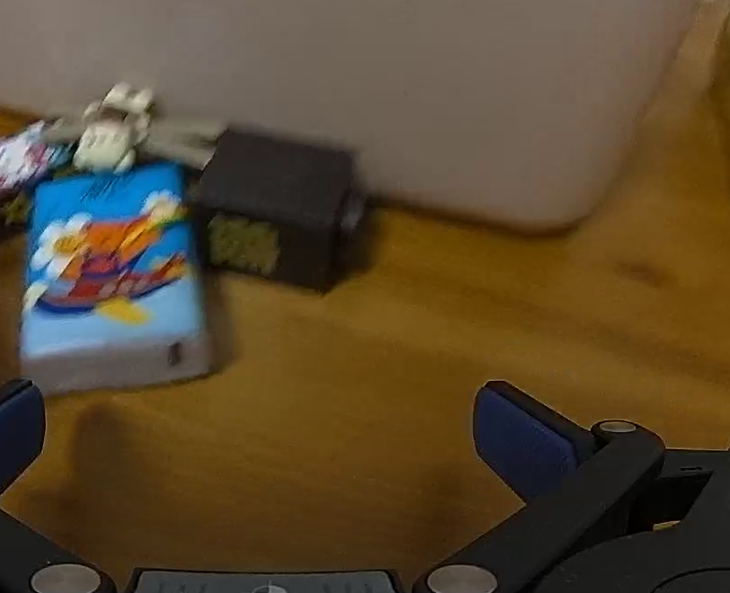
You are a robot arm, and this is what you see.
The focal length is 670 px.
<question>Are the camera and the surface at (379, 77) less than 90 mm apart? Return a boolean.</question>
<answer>False</answer>
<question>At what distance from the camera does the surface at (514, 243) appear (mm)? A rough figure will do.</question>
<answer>224 mm.</answer>
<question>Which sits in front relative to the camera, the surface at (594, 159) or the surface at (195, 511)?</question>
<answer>The surface at (195, 511).</answer>
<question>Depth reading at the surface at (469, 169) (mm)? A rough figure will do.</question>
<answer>195 mm.</answer>
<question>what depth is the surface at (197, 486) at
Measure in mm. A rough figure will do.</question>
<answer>160 mm.</answer>
